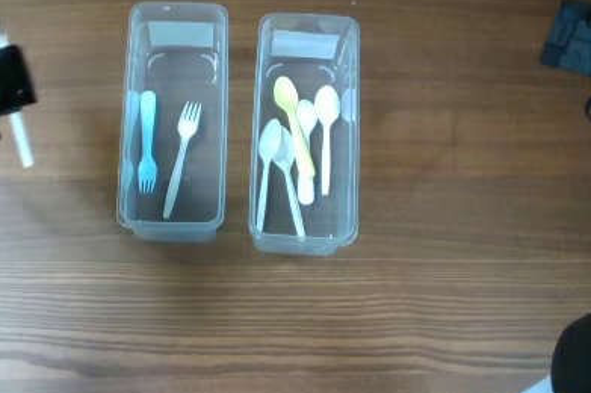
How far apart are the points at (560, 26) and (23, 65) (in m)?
0.564
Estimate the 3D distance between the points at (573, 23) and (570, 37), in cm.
2.5
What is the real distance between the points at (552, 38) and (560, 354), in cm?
36.4
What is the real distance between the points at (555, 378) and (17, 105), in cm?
57.5
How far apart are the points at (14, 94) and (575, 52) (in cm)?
58.2
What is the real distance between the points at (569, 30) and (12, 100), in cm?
58.7
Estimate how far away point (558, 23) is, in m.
0.712
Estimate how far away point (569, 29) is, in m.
0.709
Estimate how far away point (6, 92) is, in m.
0.744
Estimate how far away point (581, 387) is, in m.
0.471
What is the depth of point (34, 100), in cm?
74.8
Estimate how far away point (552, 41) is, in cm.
71.7
